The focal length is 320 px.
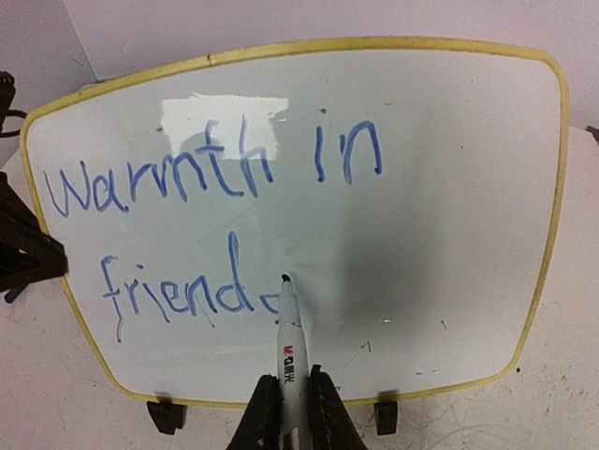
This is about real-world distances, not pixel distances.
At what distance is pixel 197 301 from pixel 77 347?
20.3 centimetres

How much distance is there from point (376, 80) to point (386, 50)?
1.4cm

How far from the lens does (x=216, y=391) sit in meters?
0.196

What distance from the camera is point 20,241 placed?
0.145m

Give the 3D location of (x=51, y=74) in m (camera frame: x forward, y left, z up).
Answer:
(0.591, 0.603, 0.380)

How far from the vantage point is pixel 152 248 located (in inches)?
6.18

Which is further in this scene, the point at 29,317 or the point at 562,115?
the point at 29,317

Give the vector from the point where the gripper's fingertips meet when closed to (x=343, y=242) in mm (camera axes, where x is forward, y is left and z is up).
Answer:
(56, -21, 44)

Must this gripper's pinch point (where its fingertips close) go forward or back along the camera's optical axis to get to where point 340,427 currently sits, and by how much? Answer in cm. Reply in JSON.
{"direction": "back", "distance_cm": 3.2}

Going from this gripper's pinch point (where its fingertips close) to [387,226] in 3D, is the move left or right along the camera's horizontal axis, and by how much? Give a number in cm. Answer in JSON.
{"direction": "right", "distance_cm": 4.2}

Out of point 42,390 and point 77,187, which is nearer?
point 77,187

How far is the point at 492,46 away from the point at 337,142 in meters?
0.087

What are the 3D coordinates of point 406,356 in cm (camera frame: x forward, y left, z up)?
(17.6, -6.9, -7.9)

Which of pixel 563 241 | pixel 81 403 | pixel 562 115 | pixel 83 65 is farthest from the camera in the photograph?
pixel 83 65

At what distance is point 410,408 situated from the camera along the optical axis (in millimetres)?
204

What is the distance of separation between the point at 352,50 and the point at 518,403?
27.3cm

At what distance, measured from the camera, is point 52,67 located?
0.586 meters

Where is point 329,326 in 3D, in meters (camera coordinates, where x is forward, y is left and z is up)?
(0.169, -0.020, -0.054)

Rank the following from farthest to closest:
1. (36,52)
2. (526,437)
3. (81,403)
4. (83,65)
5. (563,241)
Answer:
(83,65)
(36,52)
(563,241)
(81,403)
(526,437)

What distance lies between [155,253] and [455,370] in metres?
0.199

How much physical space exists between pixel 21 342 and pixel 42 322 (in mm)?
41

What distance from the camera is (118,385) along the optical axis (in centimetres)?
20.3

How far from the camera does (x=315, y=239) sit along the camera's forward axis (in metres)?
0.150

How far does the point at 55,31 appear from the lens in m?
0.552

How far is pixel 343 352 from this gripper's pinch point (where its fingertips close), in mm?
89

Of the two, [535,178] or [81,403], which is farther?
[81,403]

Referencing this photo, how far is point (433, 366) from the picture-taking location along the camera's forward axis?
0.180m
